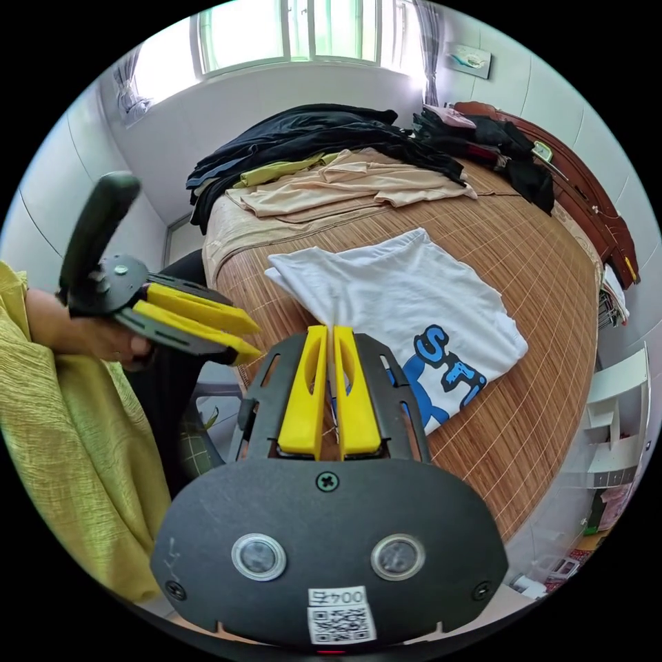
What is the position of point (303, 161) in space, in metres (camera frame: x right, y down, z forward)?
(-0.119, -0.779, 0.656)

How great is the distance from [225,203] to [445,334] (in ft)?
2.853

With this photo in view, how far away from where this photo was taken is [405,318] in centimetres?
41.7

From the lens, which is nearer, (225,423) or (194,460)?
(194,460)

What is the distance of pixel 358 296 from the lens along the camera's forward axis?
431mm

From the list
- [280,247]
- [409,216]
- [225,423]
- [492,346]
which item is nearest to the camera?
[492,346]

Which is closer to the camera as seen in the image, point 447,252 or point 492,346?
point 492,346

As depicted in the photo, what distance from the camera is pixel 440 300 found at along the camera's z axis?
441 mm

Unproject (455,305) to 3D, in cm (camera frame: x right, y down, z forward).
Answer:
(32.3, -7.8, 43.8)

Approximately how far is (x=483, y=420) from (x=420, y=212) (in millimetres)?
730

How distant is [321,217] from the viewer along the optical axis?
587 millimetres

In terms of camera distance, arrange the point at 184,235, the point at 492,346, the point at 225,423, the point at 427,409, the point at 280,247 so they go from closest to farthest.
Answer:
the point at 427,409, the point at 492,346, the point at 280,247, the point at 225,423, the point at 184,235

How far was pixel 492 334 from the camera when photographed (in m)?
0.400

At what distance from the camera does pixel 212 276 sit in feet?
1.501

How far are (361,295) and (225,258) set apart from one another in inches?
14.99

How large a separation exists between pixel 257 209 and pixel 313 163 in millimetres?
432

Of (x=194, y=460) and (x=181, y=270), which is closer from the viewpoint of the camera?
(x=194, y=460)

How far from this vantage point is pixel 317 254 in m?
0.433

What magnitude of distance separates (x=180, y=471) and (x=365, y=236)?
867 mm

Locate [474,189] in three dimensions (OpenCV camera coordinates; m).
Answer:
(0.860, -0.872, 0.756)

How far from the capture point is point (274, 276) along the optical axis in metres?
0.388

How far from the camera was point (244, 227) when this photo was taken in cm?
51.2

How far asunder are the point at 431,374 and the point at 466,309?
0.728 feet
